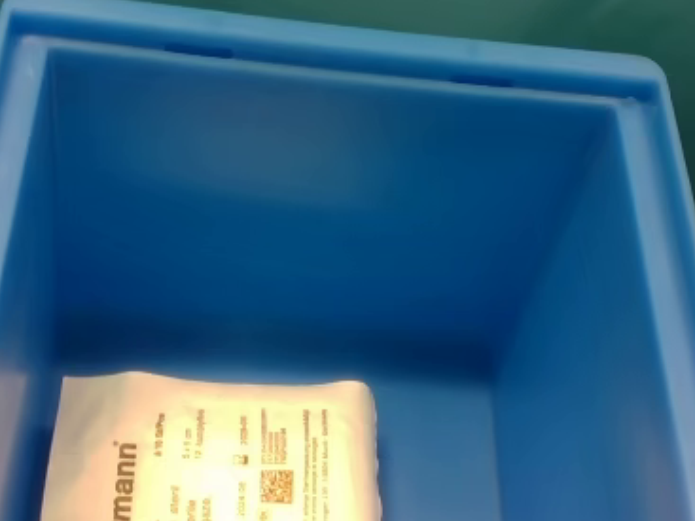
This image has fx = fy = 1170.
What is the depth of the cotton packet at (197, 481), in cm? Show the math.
True size: about 8.0 cm
Opposite edges: (46, 481), (375, 481)
Size in the image = 375 - 46 = 329 px
Distance = focal length * true size / size in the image = 1170 * 8.0 / 329 = 28.4 cm
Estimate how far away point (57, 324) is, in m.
0.32
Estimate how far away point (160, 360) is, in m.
0.33
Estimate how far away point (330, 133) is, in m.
0.27
